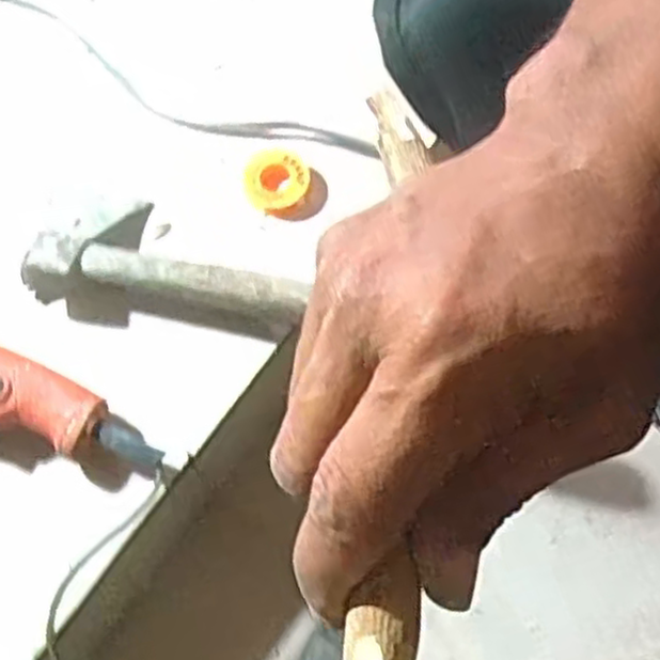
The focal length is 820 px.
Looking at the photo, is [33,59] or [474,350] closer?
[474,350]

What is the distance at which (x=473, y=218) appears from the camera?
19.8 cm

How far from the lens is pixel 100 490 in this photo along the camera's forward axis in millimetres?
557

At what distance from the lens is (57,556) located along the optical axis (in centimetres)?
54.9

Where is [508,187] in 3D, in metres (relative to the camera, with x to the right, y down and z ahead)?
(0.044, -0.035, 0.206)

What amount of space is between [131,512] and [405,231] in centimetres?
41.1

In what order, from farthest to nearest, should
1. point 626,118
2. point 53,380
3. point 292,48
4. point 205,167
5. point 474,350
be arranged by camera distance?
point 292,48, point 205,167, point 53,380, point 626,118, point 474,350

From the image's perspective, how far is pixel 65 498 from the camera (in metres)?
0.556

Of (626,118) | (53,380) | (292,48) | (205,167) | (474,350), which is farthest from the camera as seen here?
(292,48)

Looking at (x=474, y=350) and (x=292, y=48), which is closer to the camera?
(x=474, y=350)

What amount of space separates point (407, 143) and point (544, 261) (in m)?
0.126

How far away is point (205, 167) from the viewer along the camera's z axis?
0.653 metres

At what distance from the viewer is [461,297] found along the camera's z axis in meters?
0.179

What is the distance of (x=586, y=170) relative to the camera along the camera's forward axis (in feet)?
0.671

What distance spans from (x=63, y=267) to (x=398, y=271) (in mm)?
418

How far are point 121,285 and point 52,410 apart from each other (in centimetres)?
9.9

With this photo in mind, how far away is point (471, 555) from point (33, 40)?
655 mm

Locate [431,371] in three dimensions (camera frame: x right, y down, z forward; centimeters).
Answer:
(2.1, 0.9, 17.6)

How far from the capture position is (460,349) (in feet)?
0.574

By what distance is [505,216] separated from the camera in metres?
0.195

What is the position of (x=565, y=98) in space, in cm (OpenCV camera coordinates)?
(6.4, -6.3, 22.9)

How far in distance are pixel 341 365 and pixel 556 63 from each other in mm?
113
